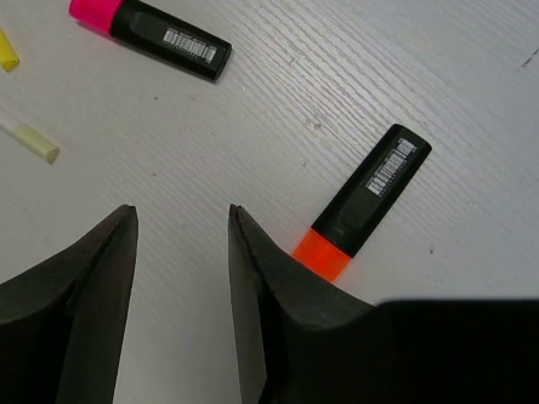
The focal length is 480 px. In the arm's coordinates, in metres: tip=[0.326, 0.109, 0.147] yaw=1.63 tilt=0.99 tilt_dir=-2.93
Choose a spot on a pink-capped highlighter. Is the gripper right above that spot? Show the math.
Pink-capped highlighter: pixel (102, 9)
Going straight down, the gripper lands at: (244, 212)
Offset right in the picture ~ -0.085 m
Offset up in the picture ~ 0.123 m
Picture right, in the arm's axes = (cos(yaw), sin(yaw)) = (cos(1.63), sin(1.63)) = (-0.059, 0.998)
Picture up, in the arm's axes = (-sin(yaw), cos(yaw)) = (-0.998, -0.059)
Move = offset right * picture right + offset up * picture up = -0.085 * (-0.059, 0.998) + 0.123 * (-0.998, -0.059) = (-0.118, -0.092) m
New position = tip + move = (0.326, 0.109) + (-0.118, -0.092) = (0.208, 0.017) m
Length of the move = sqrt((-0.118)**2 + (-0.092)**2) = 0.150 m
Lined up (within 0.02 m)? 0.150 >= 0.02, so no
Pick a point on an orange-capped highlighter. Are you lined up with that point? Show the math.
Orange-capped highlighter: pixel (340, 231)
Going straight down, the gripper lands at: (244, 212)
Offset right in the picture ~ 0.053 m
Offset up in the picture ~ -0.010 m
Picture right, in the arm's axes = (cos(yaw), sin(yaw)) = (cos(1.63), sin(1.63)) = (-0.059, 0.998)
Picture up, in the arm's axes = (-sin(yaw), cos(yaw)) = (-0.998, -0.059)
Move = offset right * picture right + offset up * picture up = 0.053 * (-0.059, 0.998) + (-0.010) * (-0.998, -0.059) = (0.007, 0.053) m
New position = tip + move = (0.326, 0.109) + (0.007, 0.053) = (0.333, 0.162) m
Length of the move = sqrt(0.007**2 + 0.053**2) = 0.053 m
Lined up (within 0.02 m)? 0.053 >= 0.02, so no
